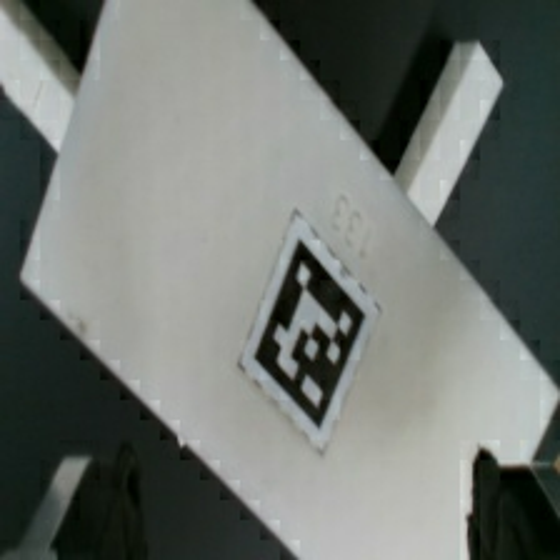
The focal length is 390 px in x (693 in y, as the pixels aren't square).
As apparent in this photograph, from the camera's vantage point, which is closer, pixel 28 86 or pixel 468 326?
pixel 468 326

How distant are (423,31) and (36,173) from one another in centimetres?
24.6

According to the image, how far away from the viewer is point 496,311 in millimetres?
96

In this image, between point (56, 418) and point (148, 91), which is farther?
point (56, 418)

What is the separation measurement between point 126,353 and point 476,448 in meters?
0.087

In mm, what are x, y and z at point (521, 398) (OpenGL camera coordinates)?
(59, -17, -99)

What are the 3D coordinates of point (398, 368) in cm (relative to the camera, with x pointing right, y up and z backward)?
(2.8, -1.3, -9.6)

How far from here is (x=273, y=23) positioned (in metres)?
0.241

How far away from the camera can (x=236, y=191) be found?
0.089 m

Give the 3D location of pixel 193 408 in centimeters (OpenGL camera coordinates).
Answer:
(-2.2, -1.8, -9.6)

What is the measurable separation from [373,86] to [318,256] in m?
0.178

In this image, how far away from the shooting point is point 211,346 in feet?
0.308

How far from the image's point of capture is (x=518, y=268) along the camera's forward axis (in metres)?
0.274

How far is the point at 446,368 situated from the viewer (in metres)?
0.097

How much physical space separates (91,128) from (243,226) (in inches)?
1.36

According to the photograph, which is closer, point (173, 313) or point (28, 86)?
point (173, 313)

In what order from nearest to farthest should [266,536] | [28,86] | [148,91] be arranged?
[148,91] → [28,86] → [266,536]

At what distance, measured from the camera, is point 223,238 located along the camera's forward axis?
90 mm

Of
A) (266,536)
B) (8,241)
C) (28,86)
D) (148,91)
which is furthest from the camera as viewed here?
(266,536)

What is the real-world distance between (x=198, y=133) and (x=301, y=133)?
23mm

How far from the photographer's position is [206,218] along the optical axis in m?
0.090

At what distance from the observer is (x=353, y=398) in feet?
0.318

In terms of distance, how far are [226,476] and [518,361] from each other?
0.074 meters
